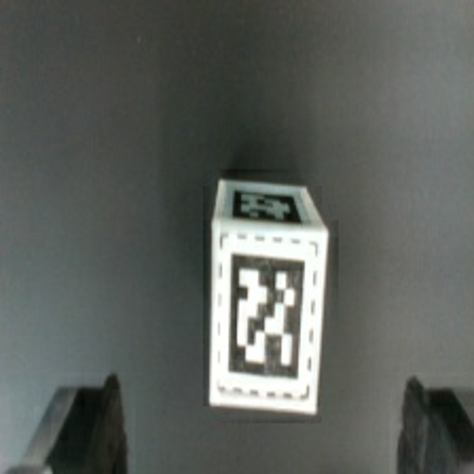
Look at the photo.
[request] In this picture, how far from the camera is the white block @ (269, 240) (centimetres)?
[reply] 8.8 centimetres
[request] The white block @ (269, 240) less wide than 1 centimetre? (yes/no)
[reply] no
